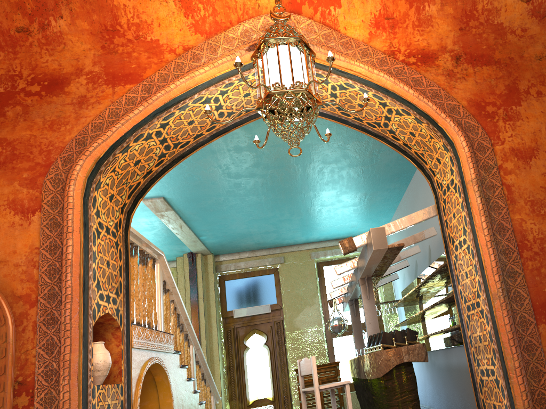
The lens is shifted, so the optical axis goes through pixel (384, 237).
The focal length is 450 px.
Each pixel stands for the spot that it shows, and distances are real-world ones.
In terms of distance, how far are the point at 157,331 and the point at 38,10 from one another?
358 centimetres

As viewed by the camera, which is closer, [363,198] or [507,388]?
[507,388]

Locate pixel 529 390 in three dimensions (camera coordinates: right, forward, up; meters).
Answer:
(1.34, 4.06, -1.38)

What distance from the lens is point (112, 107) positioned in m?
4.28

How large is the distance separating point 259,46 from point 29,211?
2465mm

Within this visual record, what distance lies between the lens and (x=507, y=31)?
5148mm

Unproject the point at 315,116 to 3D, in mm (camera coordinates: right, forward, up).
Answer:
(-534, 3530, 939)

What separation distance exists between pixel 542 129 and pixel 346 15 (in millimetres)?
2421

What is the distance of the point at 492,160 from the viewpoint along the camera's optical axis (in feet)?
15.4

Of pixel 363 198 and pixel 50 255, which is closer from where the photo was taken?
pixel 50 255

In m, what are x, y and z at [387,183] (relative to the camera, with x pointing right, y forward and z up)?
(0.08, 8.98, 1.06)

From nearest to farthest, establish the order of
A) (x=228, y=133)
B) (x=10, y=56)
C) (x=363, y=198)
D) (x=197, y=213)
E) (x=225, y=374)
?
(x=10, y=56)
(x=228, y=133)
(x=197, y=213)
(x=363, y=198)
(x=225, y=374)

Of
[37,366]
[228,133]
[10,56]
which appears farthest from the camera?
[228,133]

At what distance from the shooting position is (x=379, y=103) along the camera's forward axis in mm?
5121

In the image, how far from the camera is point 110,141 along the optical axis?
13.7 ft

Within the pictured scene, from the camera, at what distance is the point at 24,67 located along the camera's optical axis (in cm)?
425

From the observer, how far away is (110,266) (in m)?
4.49

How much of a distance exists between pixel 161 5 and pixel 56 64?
112cm

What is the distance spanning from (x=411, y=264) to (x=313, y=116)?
6.65 m

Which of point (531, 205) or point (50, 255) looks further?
point (531, 205)

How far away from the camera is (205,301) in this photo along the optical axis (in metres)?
11.0

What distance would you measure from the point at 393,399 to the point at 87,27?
5044 millimetres

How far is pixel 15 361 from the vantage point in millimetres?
3593
